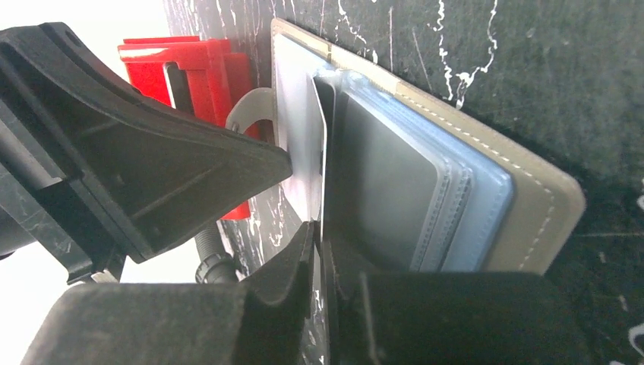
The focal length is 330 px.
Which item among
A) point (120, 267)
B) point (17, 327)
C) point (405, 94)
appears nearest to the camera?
point (405, 94)

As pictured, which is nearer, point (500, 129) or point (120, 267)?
point (500, 129)

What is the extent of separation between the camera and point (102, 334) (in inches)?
1.20

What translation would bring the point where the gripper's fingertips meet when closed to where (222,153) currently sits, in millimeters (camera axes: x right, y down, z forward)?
(-46, -34, 8)

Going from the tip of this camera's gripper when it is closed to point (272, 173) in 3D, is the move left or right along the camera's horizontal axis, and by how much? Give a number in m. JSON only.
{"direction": "left", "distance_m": 0.025}

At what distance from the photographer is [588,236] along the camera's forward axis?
0.068 meters

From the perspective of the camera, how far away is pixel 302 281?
78 millimetres

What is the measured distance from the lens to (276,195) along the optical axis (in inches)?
9.93

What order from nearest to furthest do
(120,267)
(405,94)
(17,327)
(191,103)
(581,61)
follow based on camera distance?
(581,61) → (405,94) → (120,267) → (191,103) → (17,327)

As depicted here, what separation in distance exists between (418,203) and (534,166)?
0.029 meters

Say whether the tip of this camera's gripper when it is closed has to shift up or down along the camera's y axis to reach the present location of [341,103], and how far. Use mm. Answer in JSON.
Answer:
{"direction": "up", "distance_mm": 47}

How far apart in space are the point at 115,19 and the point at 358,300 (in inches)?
28.77

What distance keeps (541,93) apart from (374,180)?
1.99 inches

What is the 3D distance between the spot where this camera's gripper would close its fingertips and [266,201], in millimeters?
142

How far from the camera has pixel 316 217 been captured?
0.157 metres

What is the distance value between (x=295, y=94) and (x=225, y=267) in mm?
439

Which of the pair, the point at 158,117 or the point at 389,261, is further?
the point at 158,117

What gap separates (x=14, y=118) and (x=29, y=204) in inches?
1.20

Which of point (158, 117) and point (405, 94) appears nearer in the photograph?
point (405, 94)

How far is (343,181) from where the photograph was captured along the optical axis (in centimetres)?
12.6

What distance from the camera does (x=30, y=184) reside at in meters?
0.117

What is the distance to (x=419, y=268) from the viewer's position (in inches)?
3.79

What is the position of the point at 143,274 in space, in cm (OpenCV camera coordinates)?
(-40.2, 19.7, 73.2)

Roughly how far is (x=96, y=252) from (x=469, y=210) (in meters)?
0.140

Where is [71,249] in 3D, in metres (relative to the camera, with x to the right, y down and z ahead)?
(-0.098, 0.025, 0.127)

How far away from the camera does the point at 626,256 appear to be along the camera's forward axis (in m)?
0.063

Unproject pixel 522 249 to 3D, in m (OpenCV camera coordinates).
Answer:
(0.043, 0.014, 0.071)
